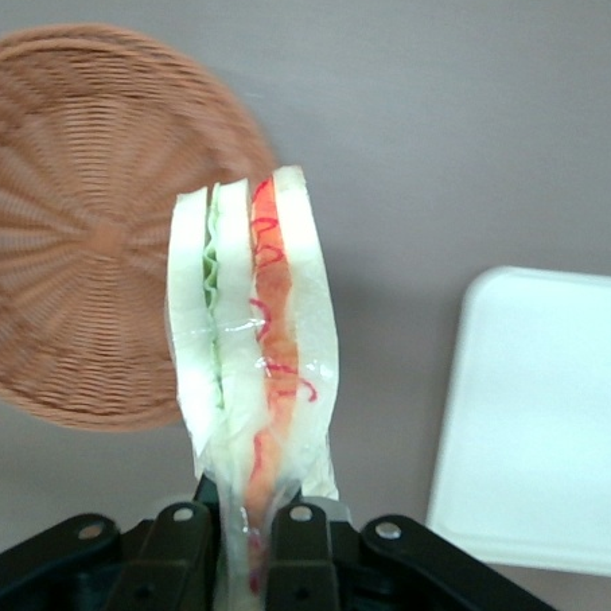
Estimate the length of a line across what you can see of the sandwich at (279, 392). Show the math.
Real size ≈ 4.7 cm
Endpoints: (179, 404), (339, 385)
Size in the image = √((339 - 179)² + (404 - 385)²) = 161 px
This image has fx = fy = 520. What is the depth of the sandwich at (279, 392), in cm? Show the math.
Depth = focal length · real size / size in the image = 520 · 4.7 / 161 = 15.2 cm
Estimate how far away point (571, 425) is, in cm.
44.6
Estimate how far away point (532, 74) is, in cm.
38.9
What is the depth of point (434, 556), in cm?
10.0
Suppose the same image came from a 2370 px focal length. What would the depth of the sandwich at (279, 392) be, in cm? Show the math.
Depth = focal length · real size / size in the image = 2370 · 4.7 / 161 = 69.2 cm
